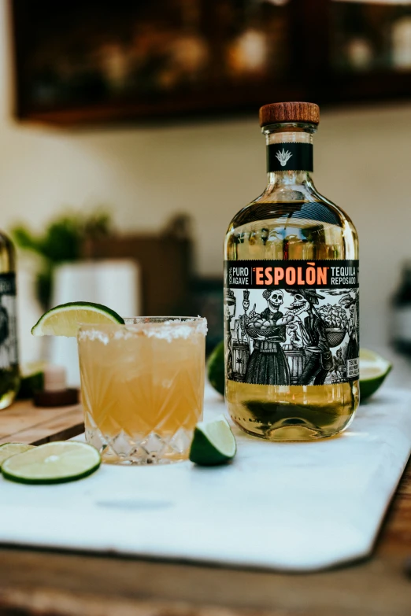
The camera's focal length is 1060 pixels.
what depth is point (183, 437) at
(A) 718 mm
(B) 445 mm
(A) 718 mm
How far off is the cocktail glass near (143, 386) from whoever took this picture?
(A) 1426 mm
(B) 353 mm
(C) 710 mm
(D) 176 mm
(C) 710 mm
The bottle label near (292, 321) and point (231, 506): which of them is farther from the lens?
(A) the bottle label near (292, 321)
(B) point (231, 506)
(A) the bottle label near (292, 321)
